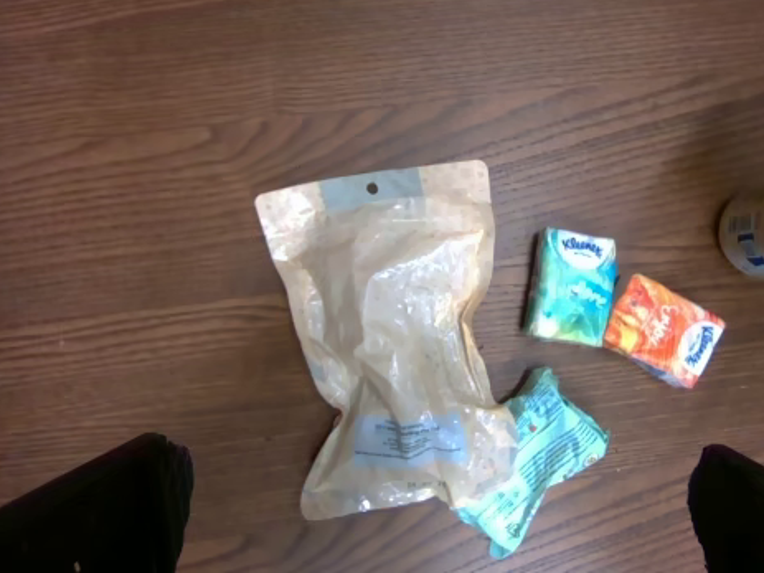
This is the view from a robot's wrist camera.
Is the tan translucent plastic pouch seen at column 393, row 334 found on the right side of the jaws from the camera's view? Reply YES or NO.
NO
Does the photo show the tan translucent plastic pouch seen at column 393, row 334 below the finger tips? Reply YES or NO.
NO
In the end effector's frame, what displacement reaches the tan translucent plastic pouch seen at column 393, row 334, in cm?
left 3 cm, down 10 cm, forward 21 cm
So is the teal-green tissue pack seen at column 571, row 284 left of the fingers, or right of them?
right
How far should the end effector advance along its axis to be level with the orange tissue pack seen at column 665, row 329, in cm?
about 24 cm
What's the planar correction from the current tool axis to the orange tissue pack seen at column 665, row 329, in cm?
right 16 cm, down 12 cm
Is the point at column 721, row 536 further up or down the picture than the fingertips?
down
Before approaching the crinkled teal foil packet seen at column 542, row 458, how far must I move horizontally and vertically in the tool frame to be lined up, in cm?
right 7 cm, down 19 cm
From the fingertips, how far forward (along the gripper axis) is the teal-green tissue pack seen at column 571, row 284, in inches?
about 10 in
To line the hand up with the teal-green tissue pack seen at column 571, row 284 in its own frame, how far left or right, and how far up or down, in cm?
right 9 cm, down 9 cm
